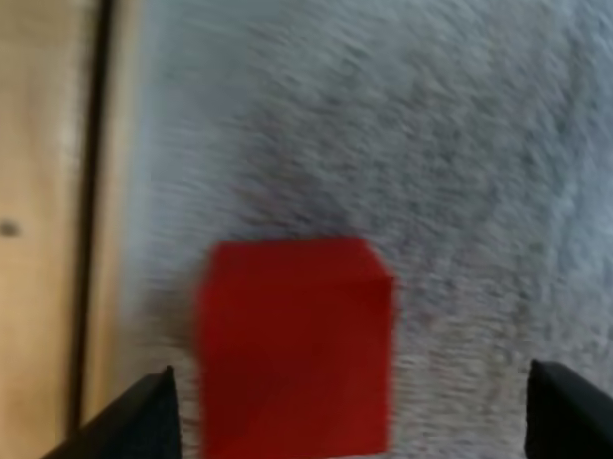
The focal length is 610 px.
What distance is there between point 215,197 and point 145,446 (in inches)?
2.92

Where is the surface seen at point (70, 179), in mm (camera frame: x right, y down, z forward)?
(-58, -12, 152)

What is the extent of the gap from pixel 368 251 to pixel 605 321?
75mm

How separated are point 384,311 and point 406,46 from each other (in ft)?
0.22

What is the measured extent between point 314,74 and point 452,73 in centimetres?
3.4

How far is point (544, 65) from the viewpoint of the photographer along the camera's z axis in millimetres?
154

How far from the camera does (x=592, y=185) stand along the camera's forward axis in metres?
0.16

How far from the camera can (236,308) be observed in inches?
4.71

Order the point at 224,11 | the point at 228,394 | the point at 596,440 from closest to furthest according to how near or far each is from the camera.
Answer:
1. the point at 596,440
2. the point at 228,394
3. the point at 224,11

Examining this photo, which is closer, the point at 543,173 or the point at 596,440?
the point at 596,440

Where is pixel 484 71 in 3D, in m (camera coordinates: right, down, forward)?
(0.045, -0.040, 0.153)

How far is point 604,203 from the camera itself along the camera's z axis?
0.16 metres

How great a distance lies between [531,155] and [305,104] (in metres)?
0.06

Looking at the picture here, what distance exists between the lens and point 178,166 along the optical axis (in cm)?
15.3

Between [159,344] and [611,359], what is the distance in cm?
12.4

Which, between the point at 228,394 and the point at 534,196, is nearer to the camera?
the point at 228,394

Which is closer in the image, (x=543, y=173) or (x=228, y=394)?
(x=228, y=394)

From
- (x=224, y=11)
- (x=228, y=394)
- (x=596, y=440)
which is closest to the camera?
(x=596, y=440)

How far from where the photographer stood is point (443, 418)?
0.17 meters

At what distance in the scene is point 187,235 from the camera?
0.512 feet

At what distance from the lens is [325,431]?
0.13 meters

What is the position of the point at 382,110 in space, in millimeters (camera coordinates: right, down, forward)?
(19, -30, 153)

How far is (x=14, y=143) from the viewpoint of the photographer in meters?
0.15
